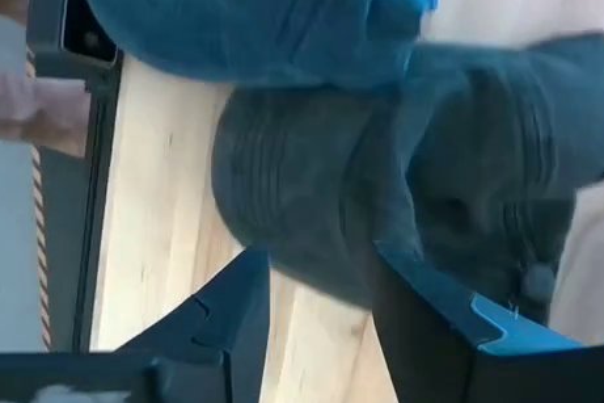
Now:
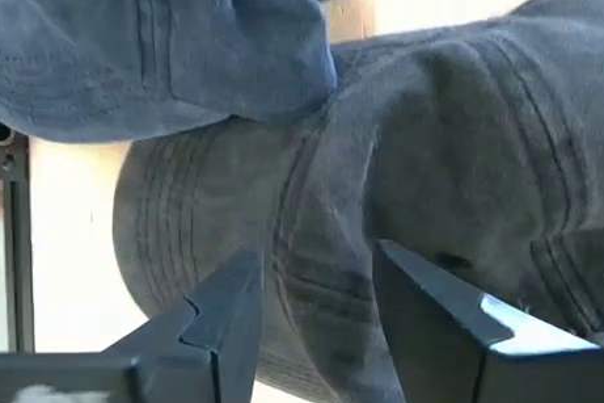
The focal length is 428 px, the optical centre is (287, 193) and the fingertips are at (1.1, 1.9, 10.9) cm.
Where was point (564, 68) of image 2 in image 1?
[555, 94]
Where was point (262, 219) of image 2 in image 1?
[337, 160]
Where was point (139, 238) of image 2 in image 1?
[235, 158]
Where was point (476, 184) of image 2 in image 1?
[488, 155]
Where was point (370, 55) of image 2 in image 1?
[429, 57]
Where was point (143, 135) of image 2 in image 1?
[247, 81]
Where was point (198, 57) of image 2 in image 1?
[325, 41]
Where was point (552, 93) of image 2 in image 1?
[545, 109]
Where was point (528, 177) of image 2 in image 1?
[519, 159]
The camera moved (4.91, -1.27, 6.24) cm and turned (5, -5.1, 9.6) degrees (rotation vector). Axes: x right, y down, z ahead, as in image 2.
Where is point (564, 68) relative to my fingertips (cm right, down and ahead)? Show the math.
Same point in image 1: (555, 94)
Lens distortion: small, but the point shifts too little to triangulate reliably
Estimated depth: about 10.5 cm
Right of the camera = (x - centre x) * depth / focal length = (564 - 287) * 10.5 / 428 = 6.8 cm
Down from the camera = (y - centre y) * depth / focal length = (68 - 193) * 10.5 / 428 = -3.1 cm
Offset = (right, down, depth) - fingertips = (6.8, -3.1, 10.5) - (1.1, 1.9, 10.9) = (5.7, -5.0, -0.4) cm
Between the fingers? no
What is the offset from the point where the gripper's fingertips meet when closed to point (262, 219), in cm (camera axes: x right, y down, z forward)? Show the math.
Same point in image 1: (337, 160)
Lens distortion: small
Corrected for the turn = (337, 160) rotated by (-5, 5.1, -9.6) degrees = (373, 186)
Disparity in x = 373 - 262 = 111 px
Pixels from centre = 373 - 287 = 86 px
Depth = (focal length * move right - pixels from centre * move ahead) / disparity = (428 * 4.91 - 86 * 6.24) / 111 = (2101.48 - 536.64) / 111 = 1564.84 / 111 = 14.1 cm
Right of the camera = (x - centre x) * depth / focal length = (262 - 287) * 14.1 / 428 = -0.8 cm
Down from the camera = (y - centre y) * depth / focal length = (219 - 193) * 14.1 / 428 = 0.9 cm
Offset = (right, down, depth) - fingertips = (-0.8, 0.9, 14.1) - (1.1, 1.9, 10.9) = (-1.9, -1.0, 3.2) cm
Between the fingers? no
